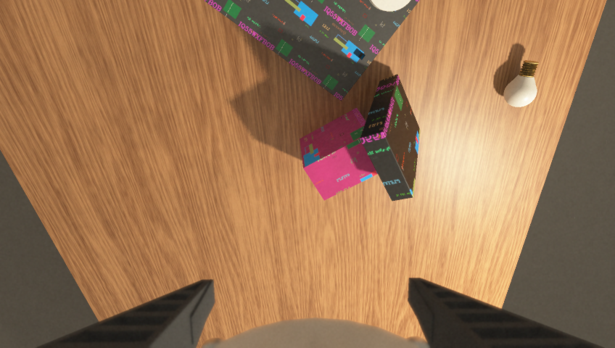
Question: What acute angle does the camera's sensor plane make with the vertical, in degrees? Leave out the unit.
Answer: 61

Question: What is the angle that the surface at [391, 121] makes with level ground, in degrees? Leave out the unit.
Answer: 65

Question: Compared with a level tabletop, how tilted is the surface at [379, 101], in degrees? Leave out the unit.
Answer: 90

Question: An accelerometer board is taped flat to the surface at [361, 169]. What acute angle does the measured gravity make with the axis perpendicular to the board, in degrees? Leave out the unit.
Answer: 0

